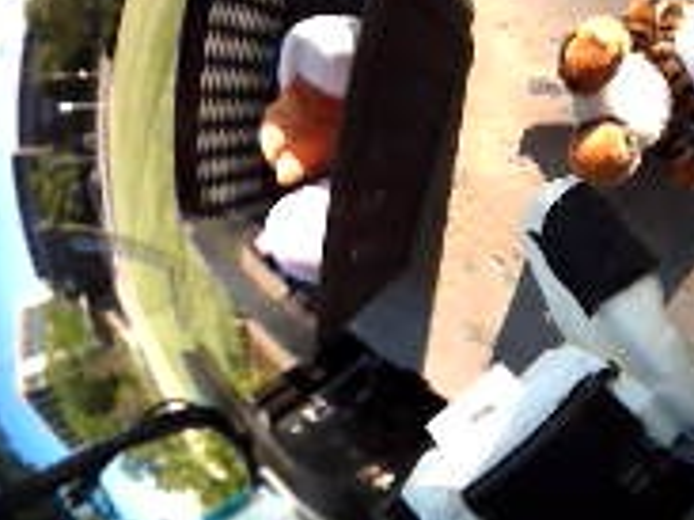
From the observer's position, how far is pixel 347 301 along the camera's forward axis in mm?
235

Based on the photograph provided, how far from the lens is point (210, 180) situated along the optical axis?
386 millimetres

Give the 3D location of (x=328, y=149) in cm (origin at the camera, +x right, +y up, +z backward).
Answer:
(-2.1, 10.2, -26.0)

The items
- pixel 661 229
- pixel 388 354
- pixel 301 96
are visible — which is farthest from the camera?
pixel 388 354

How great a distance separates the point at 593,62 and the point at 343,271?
0.194m

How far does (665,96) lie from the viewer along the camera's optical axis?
0.075m

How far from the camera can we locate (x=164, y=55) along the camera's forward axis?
2337 millimetres

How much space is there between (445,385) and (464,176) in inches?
10.60

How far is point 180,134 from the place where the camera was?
1.061ft

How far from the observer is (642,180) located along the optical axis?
0.132 metres

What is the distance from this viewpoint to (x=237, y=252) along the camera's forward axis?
36.1 cm

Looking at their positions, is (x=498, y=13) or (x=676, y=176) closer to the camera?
(x=676, y=176)

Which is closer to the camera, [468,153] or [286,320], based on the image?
[468,153]

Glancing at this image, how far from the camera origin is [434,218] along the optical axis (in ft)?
0.880

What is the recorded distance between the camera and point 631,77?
0.265 feet

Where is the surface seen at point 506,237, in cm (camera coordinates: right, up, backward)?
(13.6, 1.5, -22.5)

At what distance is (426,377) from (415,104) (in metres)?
0.338

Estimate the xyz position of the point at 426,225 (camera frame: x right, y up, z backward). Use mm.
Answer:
(78, 32, -278)

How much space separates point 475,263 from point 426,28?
20.7cm

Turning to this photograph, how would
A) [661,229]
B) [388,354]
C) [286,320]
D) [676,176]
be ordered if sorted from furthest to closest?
[388,354]
[286,320]
[661,229]
[676,176]

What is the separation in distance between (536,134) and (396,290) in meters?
0.230

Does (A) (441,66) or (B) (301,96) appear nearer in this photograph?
(A) (441,66)
